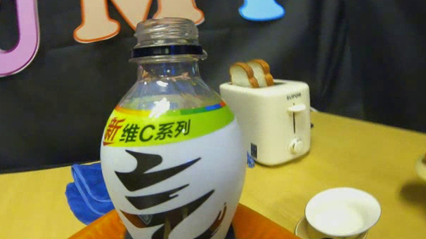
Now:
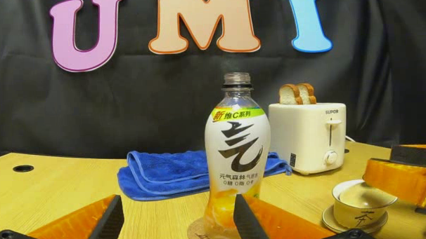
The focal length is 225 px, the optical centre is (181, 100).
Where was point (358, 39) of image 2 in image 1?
[313, 4]
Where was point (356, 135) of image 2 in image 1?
[317, 104]
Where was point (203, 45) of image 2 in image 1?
[136, 25]
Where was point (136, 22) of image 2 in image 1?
[57, 10]
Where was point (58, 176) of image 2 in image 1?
[11, 201]
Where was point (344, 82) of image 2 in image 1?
[299, 50]
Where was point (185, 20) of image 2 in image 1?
[114, 0]
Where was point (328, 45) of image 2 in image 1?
[280, 11]
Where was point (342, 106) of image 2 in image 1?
[305, 88]
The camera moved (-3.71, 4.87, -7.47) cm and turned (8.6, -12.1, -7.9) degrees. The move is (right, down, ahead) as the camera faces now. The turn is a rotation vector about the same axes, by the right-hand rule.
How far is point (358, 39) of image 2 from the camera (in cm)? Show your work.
Match in image 1: (313, 4)
Lens distortion: too large to triangulate
Depth ≈ 68.1 cm
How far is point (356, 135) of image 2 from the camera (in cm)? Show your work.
Match in image 1: (317, 104)
Lens distortion: too large to triangulate
Depth ≈ 70.5 cm
